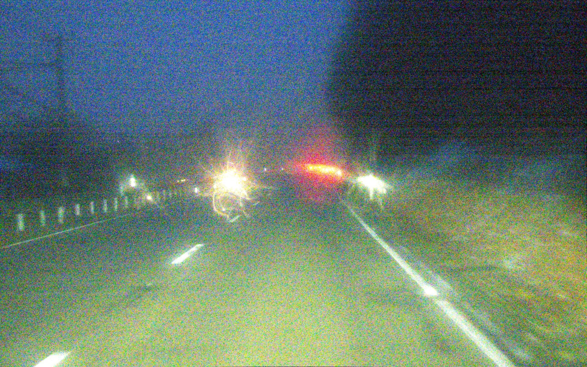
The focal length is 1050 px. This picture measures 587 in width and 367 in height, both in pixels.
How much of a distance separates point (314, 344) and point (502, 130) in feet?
79.8

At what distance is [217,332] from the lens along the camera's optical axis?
9707mm

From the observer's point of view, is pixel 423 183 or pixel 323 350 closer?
pixel 323 350

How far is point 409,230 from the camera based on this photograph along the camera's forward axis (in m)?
22.6

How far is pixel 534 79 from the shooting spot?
2778cm

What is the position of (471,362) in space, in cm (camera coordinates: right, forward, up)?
(141, 821, -142)

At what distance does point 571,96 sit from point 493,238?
11.4 metres

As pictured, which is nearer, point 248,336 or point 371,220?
point 248,336

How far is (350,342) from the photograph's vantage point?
29.6 feet

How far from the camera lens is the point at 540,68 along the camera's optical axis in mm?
27944

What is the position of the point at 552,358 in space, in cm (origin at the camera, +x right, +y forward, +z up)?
(200, 804, -136)

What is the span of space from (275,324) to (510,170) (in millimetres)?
14338

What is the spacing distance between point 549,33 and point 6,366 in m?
23.1

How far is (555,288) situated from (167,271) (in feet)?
20.0

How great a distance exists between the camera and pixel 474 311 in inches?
426

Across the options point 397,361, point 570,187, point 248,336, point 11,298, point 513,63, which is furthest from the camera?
point 513,63

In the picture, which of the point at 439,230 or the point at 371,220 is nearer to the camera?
the point at 439,230

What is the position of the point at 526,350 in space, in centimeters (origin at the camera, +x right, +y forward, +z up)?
(190, 846, -137)

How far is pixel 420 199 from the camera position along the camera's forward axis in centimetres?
3203

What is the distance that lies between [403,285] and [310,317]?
9.84 feet

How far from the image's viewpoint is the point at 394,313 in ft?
35.7

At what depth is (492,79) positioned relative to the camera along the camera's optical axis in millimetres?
35776

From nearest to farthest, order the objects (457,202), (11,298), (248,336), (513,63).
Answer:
(248,336) < (11,298) < (457,202) < (513,63)
